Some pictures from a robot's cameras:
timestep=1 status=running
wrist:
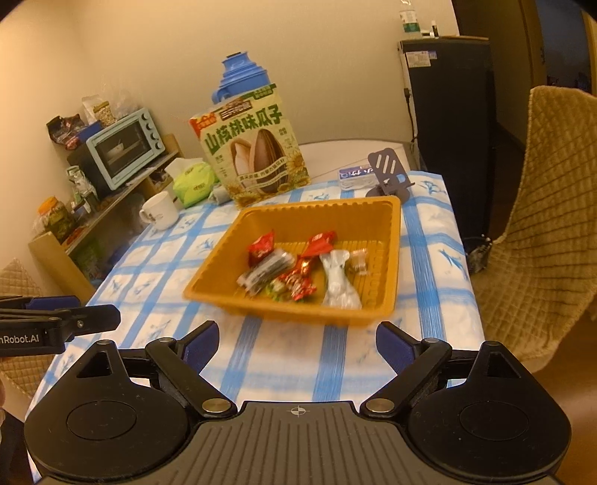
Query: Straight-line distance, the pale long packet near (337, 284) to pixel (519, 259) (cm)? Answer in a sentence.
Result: They're about 68.1 cm apart.
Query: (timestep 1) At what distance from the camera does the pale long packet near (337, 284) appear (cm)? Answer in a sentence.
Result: It's 35.2 cm away.
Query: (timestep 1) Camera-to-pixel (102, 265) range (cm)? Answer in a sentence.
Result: I'd say 123.7 cm.
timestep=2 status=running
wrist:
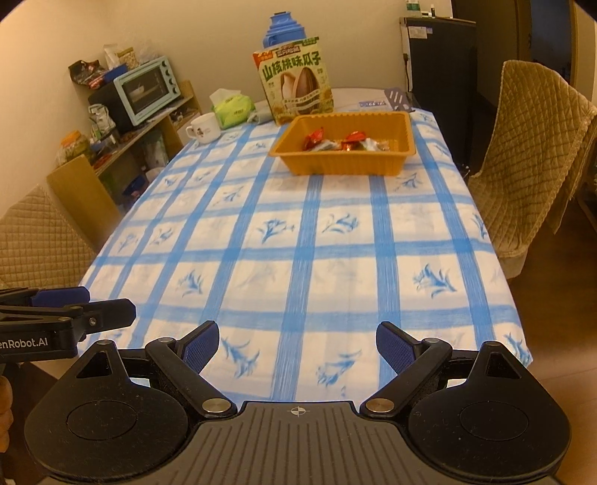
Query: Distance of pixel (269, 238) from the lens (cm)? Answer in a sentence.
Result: It's roughly 44.7 cm from the lens.
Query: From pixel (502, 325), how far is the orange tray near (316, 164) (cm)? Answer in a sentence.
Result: I get 41.9 cm.
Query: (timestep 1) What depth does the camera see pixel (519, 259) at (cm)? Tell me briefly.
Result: Roughly 64.4 cm from the viewpoint.
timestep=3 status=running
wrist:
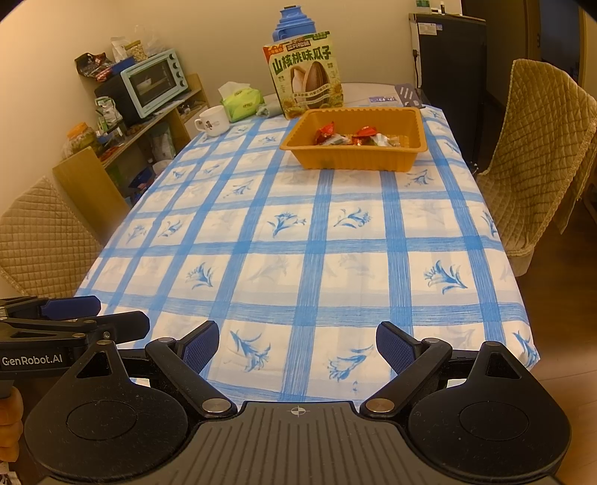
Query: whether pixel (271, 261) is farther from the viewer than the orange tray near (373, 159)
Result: no
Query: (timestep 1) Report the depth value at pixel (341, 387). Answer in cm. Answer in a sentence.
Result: I'd estimate 27.1 cm.
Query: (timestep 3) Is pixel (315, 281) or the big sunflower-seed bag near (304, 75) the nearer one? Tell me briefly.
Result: Closer: pixel (315, 281)
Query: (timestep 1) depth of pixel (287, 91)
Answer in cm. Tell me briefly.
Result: About 107.4 cm.
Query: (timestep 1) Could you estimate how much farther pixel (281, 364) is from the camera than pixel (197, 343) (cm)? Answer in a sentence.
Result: Pixel (281, 364) is 21.1 cm farther back.
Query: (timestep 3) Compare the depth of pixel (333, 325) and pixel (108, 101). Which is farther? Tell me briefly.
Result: Pixel (108, 101), by depth.
